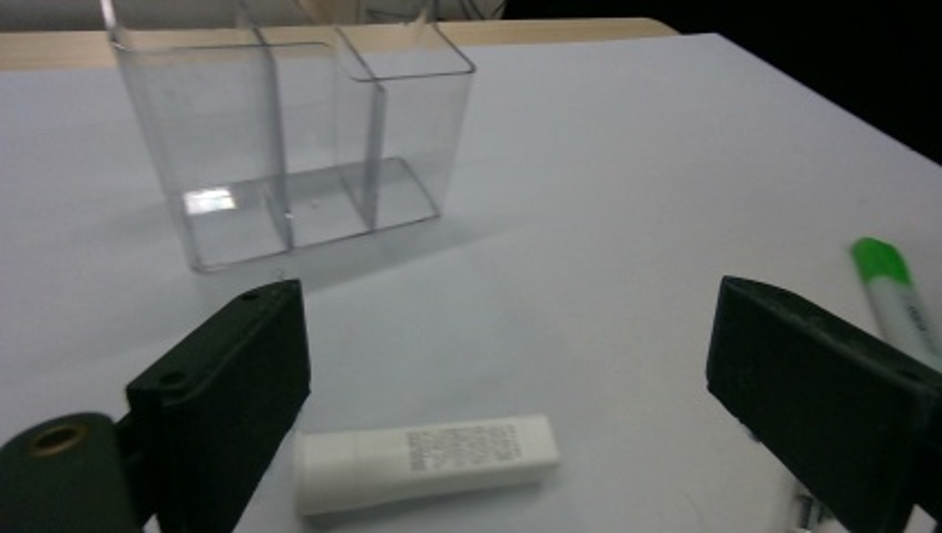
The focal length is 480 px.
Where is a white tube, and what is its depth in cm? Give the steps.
Position in the image: (429, 460)
Opposite edges: (294, 479), (559, 458)
Size in pixels = √((559 − 294)² + (479 − 458)²) = 266 px
Real size ≈ 8.7 cm
Distance from the camera = focal length × real size ÷ size in pixels = 480 × 8.7 ÷ 266 = 15.7 cm
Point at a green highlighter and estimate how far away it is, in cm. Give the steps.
Position in the image: (896, 294)
Opposite edges: (873, 315), (918, 296)
Size in pixels = √((918 − 873)² + (315 − 296)²) = 49 px
Real size ≈ 2.7 cm
Distance from the camera = focal length × real size ÷ size in pixels = 480 × 2.7 ÷ 49 = 26.4 cm
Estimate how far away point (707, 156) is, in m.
0.38
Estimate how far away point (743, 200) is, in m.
0.35
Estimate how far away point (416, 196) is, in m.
0.25
